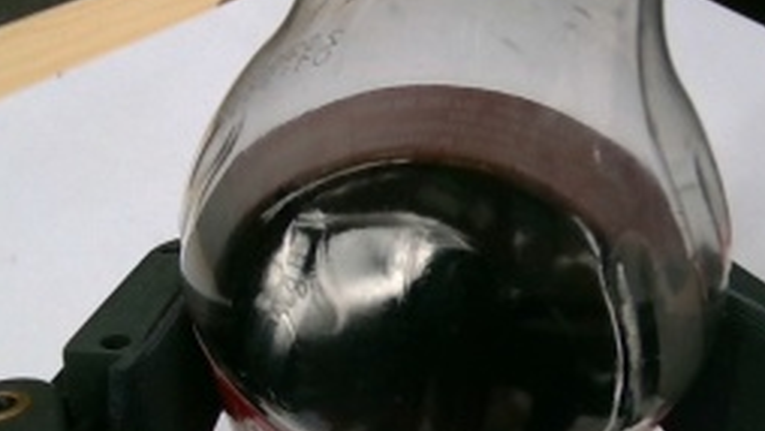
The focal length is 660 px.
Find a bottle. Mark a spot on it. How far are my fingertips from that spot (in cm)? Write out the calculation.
Where the fingertips would meet: at (438, 315), depth ≈ 11.4 cm
Bottle: at (456, 215), depth ≈ 6.6 cm
Ahead = object depth − fingertip depth = 6.6 − 11.4 = -4.8 cm
Right of the fingertips ≈ -0.2 cm
Down from the fingertips ≈ -1.3 cm
Straight-line distance = √(ahead² + right² + down²) = √((-4.8)² + (-0.2)² + (-1.3)²) = 5.0 cm
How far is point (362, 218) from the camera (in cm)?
6.7
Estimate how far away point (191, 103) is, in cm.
36.2
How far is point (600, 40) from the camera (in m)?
0.062
